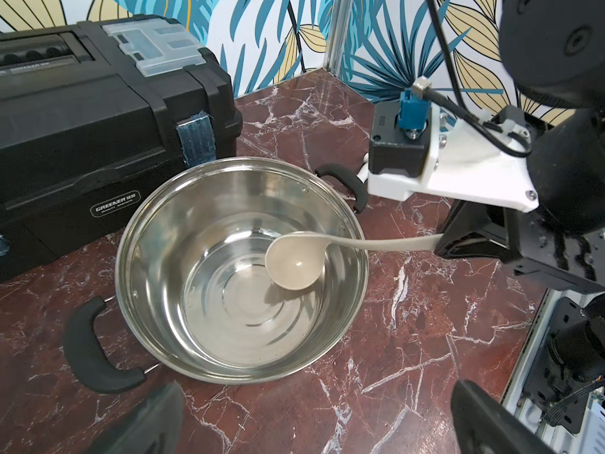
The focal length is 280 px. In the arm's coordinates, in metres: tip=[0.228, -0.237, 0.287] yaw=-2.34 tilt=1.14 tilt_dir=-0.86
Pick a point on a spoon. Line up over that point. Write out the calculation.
Spoon: at (295, 253)
Where the gripper would land: (268, 443)
Error right in the picture ≈ 0.016 m
Error up in the picture ≈ 0.196 m
Picture right, in the arm's axes = (cos(yaw), sin(yaw)) = (cos(-2.34), sin(-2.34)) = (-0.696, -0.718)
Picture up, in the arm's axes = (-sin(yaw), cos(yaw)) = (0.718, -0.696)
Move = error right × picture right + error up × picture up = 0.016 × (-0.696, -0.718) + 0.196 × (0.718, -0.696) = (0.130, -0.148) m
New position = tip + move = (0.228, -0.237) + (0.130, -0.148) = (0.358, -0.385) m
Length of the move = √(0.130² + (-0.148)²) = 0.197 m
Already lined up (within 0.02 m)? 0.197 ≥ 0.02, so no
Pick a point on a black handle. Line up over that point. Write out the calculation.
Black handle: at (96, 373)
Where the gripper would land: (268, 443)
Error right in the picture ≈ -0.140 m
Error up in the picture ≈ 0.034 m
Picture right, in the arm's axes = (cos(yaw), sin(yaw)) = (cos(-2.34), sin(-2.34)) = (-0.696, -0.718)
Picture up, in the arm's axes = (-sin(yaw), cos(yaw)) = (0.718, -0.696)
Move = error right × picture right + error up × picture up = -0.140 × (-0.696, -0.718) + 0.034 × (0.718, -0.696) = (0.122, 0.077) m
New position = tip + move = (0.228, -0.237) + (0.122, 0.077) = (0.350, -0.160) m
Length of the move = √(0.122² + 0.077²) = 0.144 m
Already lined up (within 0.02 m)? 0.144 ≥ 0.02, so no
